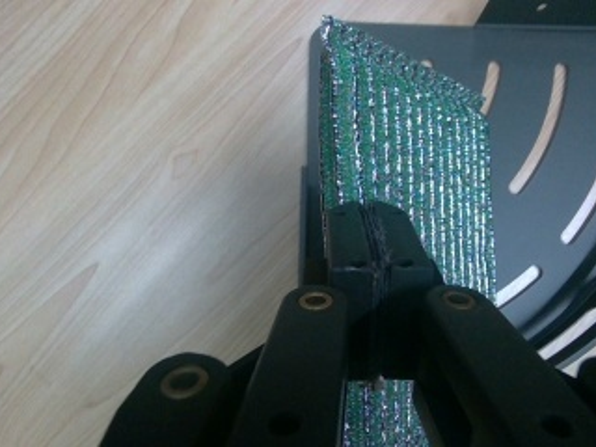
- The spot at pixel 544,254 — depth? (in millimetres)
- 216 mm
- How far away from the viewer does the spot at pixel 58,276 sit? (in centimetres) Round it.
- 23 cm
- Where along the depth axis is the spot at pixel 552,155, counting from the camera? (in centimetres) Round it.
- 22 cm
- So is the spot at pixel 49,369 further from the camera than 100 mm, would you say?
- Yes
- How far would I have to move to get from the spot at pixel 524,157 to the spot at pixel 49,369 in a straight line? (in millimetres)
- 289 mm
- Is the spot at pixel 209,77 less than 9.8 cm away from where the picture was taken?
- No
